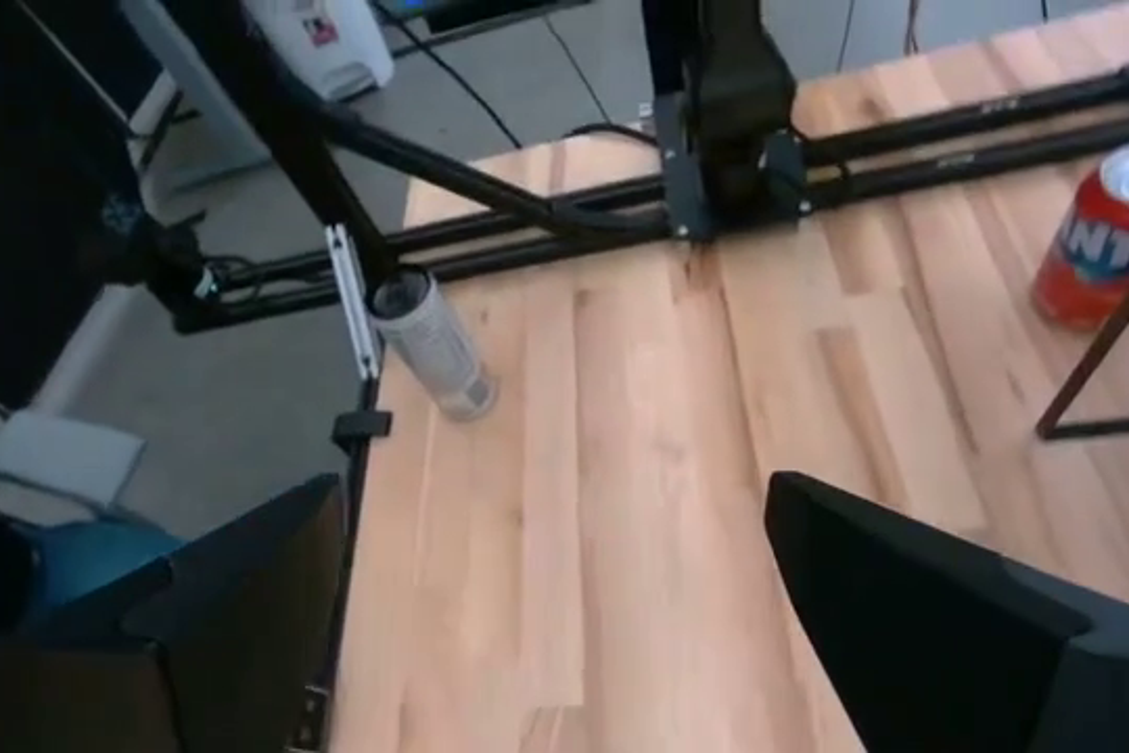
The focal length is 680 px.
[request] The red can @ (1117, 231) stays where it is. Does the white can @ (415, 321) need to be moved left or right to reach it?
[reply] right
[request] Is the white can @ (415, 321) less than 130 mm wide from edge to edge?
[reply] yes
